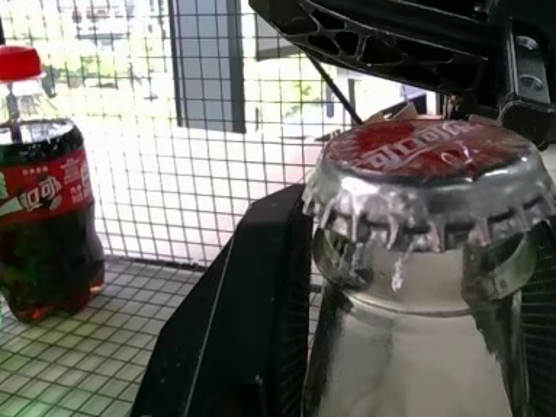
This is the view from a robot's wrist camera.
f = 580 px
Of the two, the point at (439, 188) and the cola bottle at (29, 207), the one nearest the camera is the point at (439, 188).
In this image, the depth of the point at (534, 207) is roughly 0.070 m.
The camera is separated from the point at (398, 146) by 0.078 m.
Of the point at (462, 201) and the point at (90, 388), the one with the larger depth is the point at (90, 388).
